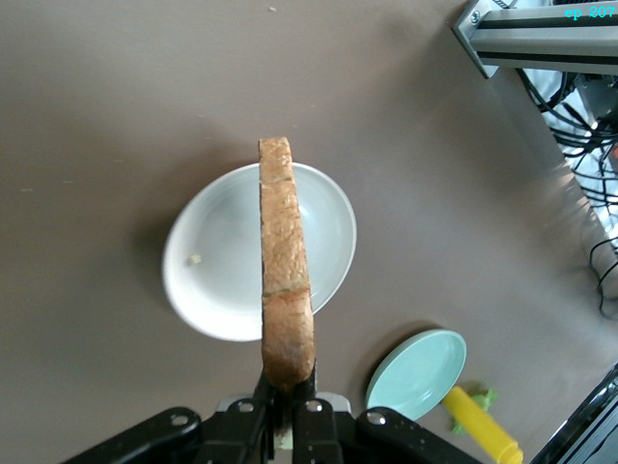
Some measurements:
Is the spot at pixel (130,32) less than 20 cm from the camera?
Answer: No
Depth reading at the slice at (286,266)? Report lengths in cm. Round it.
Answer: 14 cm
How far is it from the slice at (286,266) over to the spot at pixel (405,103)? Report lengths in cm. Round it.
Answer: 32 cm
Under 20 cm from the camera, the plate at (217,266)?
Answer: No
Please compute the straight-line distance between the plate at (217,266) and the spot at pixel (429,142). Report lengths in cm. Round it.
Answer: 28 cm
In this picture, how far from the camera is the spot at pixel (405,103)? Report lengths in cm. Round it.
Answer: 40 cm
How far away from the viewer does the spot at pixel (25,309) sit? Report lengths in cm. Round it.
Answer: 32 cm
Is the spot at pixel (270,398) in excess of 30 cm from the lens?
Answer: No
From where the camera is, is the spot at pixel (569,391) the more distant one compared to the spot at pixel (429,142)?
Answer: Yes
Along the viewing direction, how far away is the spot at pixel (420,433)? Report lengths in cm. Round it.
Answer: 10 cm
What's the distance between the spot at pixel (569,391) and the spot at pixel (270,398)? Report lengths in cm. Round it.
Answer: 128 cm
